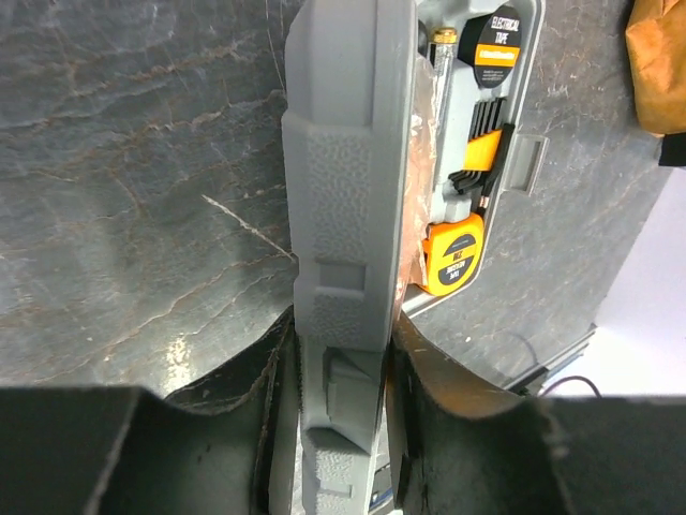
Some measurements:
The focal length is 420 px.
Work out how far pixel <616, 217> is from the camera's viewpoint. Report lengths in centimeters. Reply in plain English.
Pixel <616, 217> sits 58.4cm from the camera.
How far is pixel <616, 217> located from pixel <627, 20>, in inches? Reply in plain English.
Pixel <616, 217> and pixel <627, 20> are 12.2in apart.
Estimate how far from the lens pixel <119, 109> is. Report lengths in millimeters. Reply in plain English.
Measured from the camera, pixel <119, 109> is 149mm away.
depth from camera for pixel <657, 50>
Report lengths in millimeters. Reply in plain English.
Measured from the camera, pixel <657, 50> is 342mm away.
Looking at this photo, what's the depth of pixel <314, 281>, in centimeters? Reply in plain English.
Pixel <314, 281> is at a depth of 10.5cm.
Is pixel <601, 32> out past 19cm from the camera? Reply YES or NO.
YES.
